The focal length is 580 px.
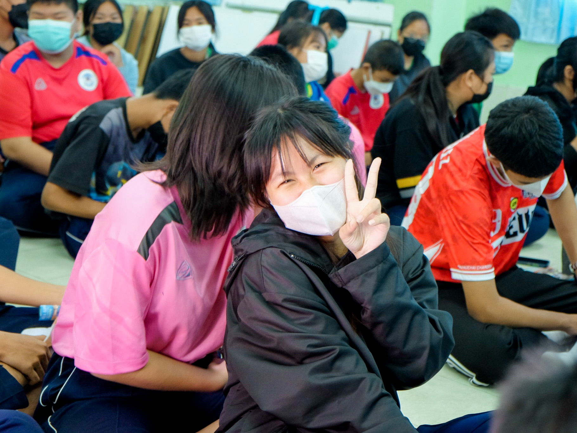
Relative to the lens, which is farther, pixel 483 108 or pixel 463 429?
pixel 483 108

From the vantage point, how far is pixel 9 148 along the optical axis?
2680 mm

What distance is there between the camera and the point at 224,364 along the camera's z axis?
1244 mm

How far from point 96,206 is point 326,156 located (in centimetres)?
157

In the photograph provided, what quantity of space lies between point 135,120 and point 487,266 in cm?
132

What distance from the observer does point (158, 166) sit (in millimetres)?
1175

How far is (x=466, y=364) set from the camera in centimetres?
181

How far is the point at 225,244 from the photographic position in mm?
1221

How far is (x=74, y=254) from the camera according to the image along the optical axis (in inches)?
100

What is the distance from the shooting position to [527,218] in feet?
6.24

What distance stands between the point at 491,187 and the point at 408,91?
967mm

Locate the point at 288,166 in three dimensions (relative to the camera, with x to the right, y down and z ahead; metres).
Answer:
(0.00, -0.08, 0.96)

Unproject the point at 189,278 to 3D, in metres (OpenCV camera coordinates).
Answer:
(-0.20, 0.12, 1.13)

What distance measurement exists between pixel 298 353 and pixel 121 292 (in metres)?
0.37

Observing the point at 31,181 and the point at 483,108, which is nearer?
the point at 31,181

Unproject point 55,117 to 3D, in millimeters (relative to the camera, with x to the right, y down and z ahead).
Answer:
(-1129, -481, 2773)

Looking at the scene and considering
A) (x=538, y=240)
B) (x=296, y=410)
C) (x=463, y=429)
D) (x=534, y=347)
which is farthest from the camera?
(x=538, y=240)

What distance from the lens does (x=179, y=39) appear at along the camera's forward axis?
12.5 feet

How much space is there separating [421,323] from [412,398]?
91cm

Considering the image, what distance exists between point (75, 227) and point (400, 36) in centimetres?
341

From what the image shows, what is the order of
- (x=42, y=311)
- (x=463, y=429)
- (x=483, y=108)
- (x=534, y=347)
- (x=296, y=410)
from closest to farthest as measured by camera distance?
(x=296, y=410)
(x=463, y=429)
(x=42, y=311)
(x=534, y=347)
(x=483, y=108)

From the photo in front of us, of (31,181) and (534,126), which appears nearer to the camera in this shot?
(534,126)

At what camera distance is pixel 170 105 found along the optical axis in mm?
1866
